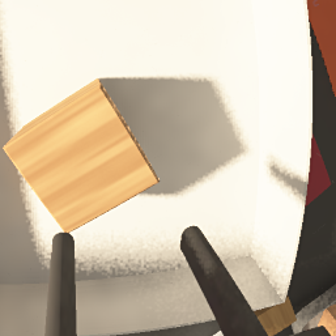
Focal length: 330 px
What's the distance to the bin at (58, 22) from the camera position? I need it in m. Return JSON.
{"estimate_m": 0.177}
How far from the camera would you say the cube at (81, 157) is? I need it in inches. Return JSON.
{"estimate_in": 5.9}
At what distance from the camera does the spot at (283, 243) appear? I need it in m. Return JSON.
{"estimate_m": 0.211}
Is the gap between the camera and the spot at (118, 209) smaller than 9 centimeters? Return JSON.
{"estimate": false}
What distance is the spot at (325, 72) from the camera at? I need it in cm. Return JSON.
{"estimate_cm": 23.2}
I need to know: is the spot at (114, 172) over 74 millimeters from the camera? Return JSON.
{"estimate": true}
